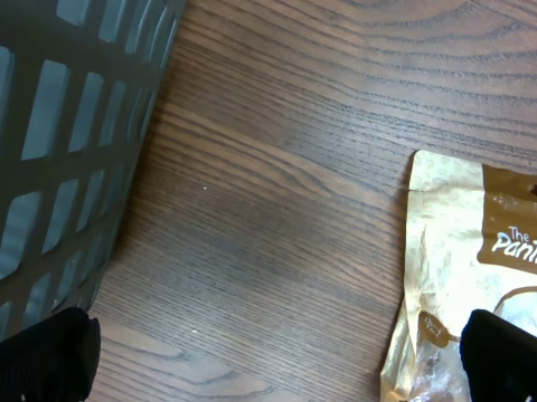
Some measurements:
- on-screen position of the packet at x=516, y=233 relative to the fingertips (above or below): above
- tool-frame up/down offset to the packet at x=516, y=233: 46 millimetres down
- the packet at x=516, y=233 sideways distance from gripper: 157 millimetres to the right
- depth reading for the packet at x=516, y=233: 227 millimetres
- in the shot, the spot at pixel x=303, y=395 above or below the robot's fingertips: below
